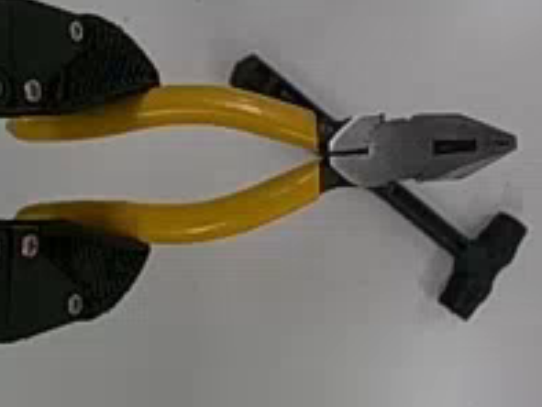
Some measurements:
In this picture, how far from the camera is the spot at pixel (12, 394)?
I'd estimate 31.3 cm.
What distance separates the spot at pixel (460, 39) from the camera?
34.2 cm.
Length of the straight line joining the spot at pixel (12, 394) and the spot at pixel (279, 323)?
My estimate is 13.8 cm.
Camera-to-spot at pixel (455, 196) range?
Around 36.2 cm.
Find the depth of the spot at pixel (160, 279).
Somewhere near 32.2 cm.
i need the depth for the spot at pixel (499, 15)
The spot at pixel (499, 15) sits about 34.6 cm away.
